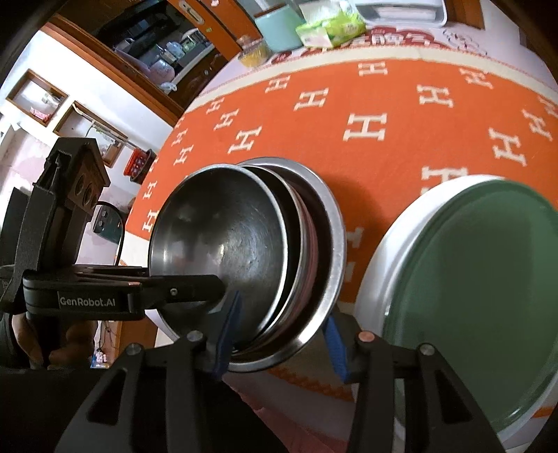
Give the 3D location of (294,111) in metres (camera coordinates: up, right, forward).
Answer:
(0.175, 0.020, 0.254)

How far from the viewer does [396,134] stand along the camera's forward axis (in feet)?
0.560

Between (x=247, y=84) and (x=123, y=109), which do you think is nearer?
(x=247, y=84)

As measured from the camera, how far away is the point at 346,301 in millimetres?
148

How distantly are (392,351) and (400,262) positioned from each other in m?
0.068

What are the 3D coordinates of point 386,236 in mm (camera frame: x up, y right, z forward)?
(2, 73, 133)

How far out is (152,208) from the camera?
14.13 inches

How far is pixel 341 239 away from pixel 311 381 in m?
0.112

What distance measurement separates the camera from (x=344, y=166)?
0.188 m

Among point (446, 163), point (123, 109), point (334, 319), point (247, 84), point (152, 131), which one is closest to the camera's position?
point (334, 319)

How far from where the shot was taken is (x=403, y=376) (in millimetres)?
61

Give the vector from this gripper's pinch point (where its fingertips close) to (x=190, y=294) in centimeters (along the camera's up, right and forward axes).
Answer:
(-0.1, -6.2, 0.4)

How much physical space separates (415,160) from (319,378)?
20.1cm

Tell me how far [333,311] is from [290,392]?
0.319 ft

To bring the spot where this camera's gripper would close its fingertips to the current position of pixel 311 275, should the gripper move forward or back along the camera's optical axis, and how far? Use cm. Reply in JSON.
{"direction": "back", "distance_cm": 1.8}

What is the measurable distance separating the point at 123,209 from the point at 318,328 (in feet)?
5.605

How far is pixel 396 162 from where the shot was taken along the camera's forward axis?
16.3cm

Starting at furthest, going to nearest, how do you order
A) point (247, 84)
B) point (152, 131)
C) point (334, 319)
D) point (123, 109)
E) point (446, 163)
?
point (152, 131)
point (123, 109)
point (247, 84)
point (446, 163)
point (334, 319)

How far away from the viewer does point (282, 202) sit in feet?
0.384

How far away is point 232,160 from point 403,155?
21.5cm

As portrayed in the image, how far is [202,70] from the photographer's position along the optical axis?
1.134 m

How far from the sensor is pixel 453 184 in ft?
0.380

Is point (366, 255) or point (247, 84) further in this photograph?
point (247, 84)

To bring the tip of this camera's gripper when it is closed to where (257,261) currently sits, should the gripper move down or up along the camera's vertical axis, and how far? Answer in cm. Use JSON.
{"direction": "up", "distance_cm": 2.2}

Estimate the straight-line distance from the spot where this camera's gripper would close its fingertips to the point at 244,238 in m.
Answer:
0.048

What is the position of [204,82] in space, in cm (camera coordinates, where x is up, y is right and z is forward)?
(115.7, -55.5, 118.0)

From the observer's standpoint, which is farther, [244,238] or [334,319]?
[244,238]
